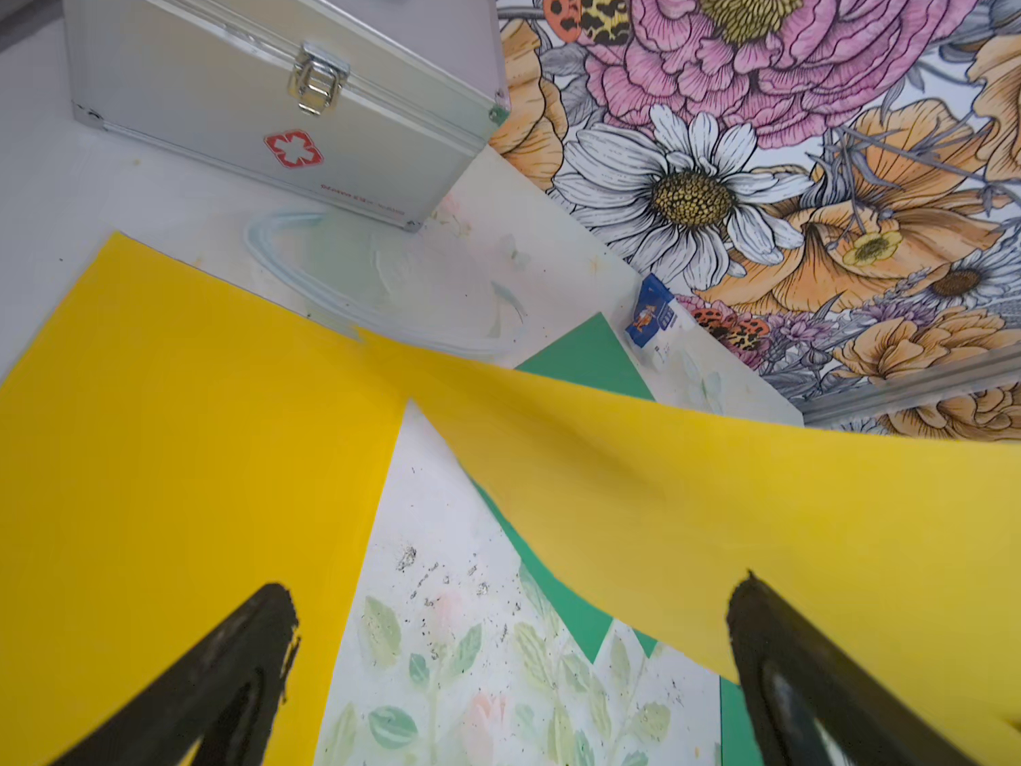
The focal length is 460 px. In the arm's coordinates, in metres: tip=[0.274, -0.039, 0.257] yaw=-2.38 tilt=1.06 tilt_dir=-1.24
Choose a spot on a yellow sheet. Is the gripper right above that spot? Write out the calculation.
Yellow sheet: at (168, 465)
Where the gripper would land: (271, 595)
Gap right in the image: about -0.069 m
Gap up in the image: about 0.064 m
Image right, in the arm's axes = (cos(yaw), sin(yaw)) = (cos(-2.38), sin(-2.38)) = (-0.724, -0.690)
Image up, in the arm's axes = (-sin(yaw), cos(yaw)) = (0.690, -0.724)
Move = gap right * image right + gap up * image up = -0.069 * (-0.724, -0.690) + 0.064 * (0.690, -0.724) = (0.094, 0.001) m
Goal = tip + move = (0.274, -0.039) + (0.094, 0.001) = (0.368, -0.038) m
Length of the move = sqrt(0.094^2 + 0.001^2) = 0.094 m
Lined up (within 0.02 m)? 0.094 >= 0.02, so no
